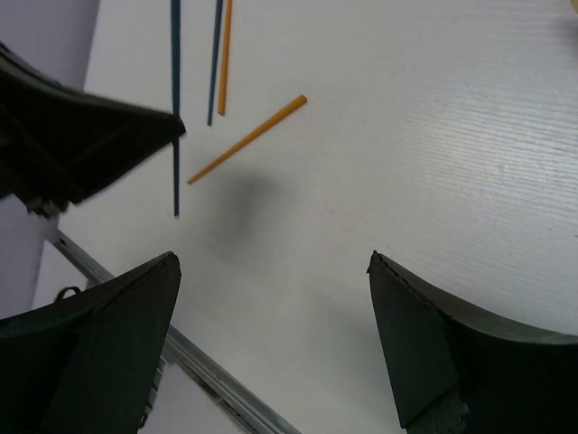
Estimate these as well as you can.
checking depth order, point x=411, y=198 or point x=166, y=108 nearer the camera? Point x=411, y=198 is closer.
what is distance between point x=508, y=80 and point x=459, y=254 Somewhere around 128 mm.
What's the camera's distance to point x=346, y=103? It's about 321 mm away.
